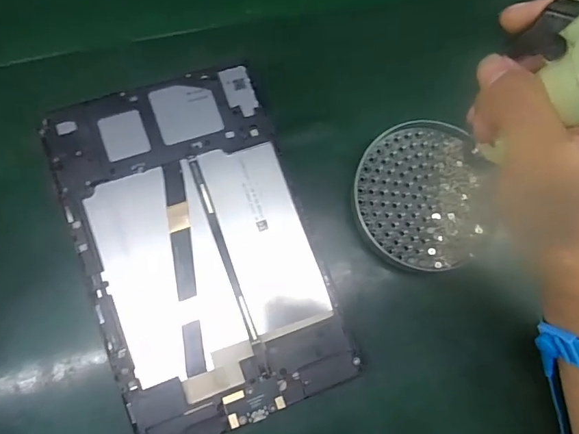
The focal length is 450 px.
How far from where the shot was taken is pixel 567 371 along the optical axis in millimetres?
292

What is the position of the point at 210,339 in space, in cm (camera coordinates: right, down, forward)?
(-5.2, 8.1, 29.7)

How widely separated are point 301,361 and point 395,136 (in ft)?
0.601

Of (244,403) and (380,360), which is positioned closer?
(244,403)

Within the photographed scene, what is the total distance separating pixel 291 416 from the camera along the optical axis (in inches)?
12.36

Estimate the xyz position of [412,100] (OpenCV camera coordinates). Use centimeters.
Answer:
(9.9, -9.2, 35.6)

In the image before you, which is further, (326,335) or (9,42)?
(9,42)

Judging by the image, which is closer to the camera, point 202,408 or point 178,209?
point 202,408

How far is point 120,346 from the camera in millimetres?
295

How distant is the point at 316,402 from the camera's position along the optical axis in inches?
12.50

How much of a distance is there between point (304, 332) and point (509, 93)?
190 mm

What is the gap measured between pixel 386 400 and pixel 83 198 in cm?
25.7

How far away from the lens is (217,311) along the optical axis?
0.987ft

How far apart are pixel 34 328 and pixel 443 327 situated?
0.293 m

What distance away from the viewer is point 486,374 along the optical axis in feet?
1.064

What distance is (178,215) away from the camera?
0.314 metres

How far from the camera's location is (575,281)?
24.5 cm

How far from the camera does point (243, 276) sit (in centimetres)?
30.7

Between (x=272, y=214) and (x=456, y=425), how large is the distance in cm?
21.0

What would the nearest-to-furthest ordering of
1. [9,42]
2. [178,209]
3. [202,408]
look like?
[202,408] → [178,209] → [9,42]

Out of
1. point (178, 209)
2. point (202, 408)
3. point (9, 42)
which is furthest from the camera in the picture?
point (9, 42)

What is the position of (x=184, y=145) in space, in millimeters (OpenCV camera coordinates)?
(-72, -49, 323)

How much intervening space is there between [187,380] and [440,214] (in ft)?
0.705
